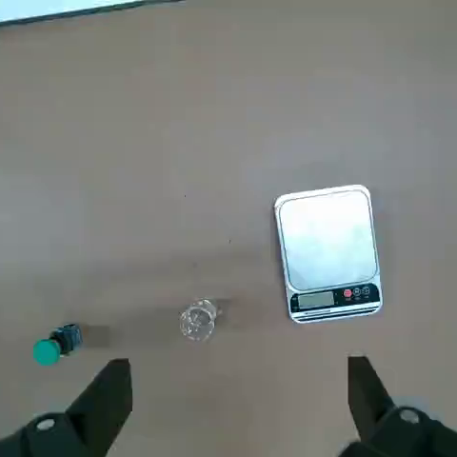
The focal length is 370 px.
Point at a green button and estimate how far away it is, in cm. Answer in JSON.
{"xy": [47, 349], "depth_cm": 52.8}
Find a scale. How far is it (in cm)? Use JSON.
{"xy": [326, 224], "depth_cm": 55.8}
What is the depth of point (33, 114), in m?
0.58
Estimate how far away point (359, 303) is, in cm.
58.1
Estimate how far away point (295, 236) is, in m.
0.56
